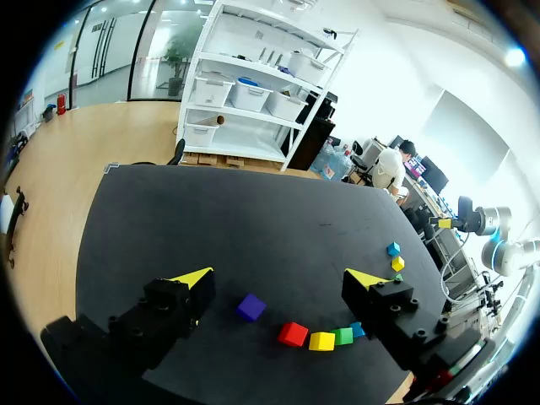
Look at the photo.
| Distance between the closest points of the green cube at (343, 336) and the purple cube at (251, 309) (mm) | 133 |
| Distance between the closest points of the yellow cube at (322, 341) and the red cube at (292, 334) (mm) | 21 |
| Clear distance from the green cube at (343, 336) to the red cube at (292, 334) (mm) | 60 |
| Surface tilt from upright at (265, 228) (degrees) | 90 |
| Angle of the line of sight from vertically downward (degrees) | 49 |
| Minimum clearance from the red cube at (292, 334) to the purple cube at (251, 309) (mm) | 43 |
